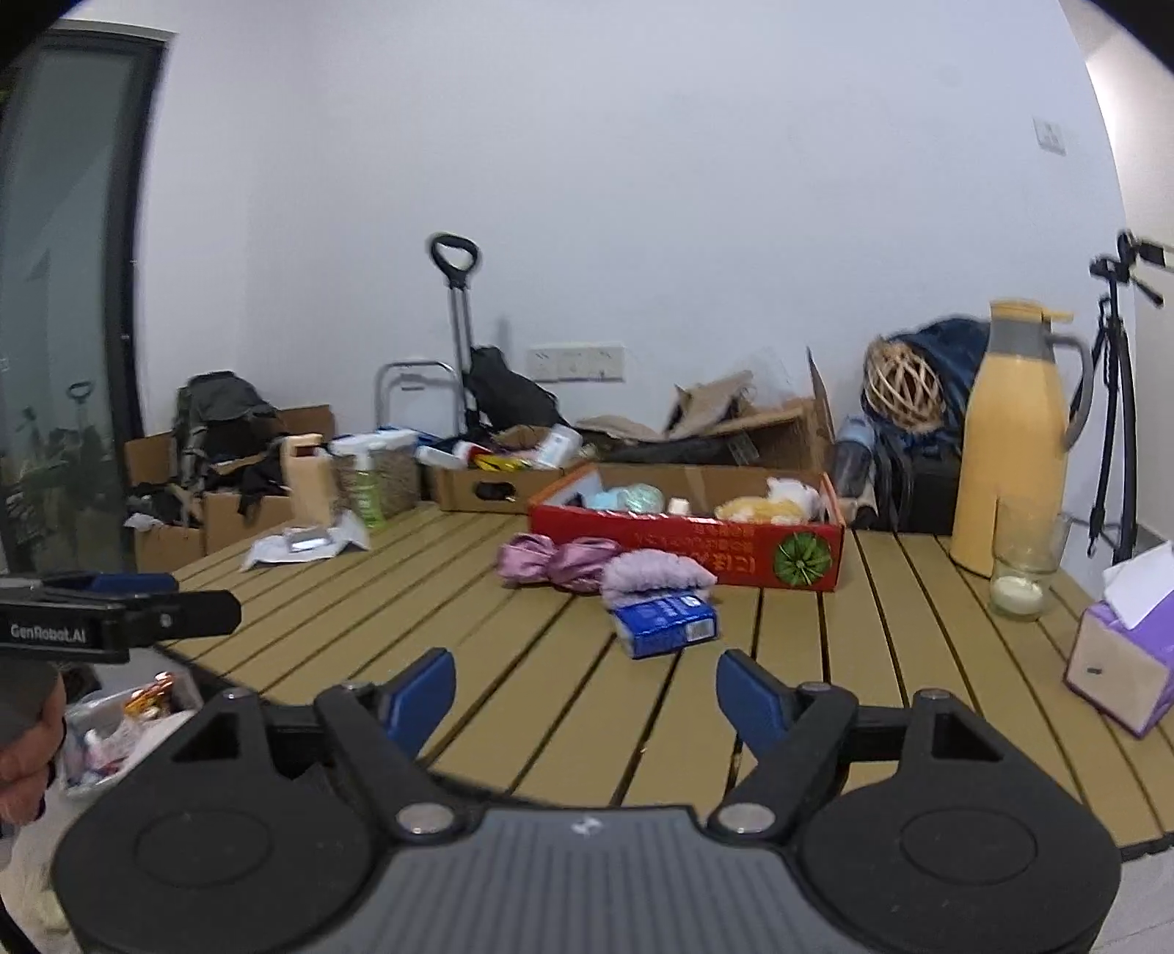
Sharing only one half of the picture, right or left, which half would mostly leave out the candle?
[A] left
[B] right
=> [A] left
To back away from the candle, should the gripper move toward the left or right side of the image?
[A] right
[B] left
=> [B] left
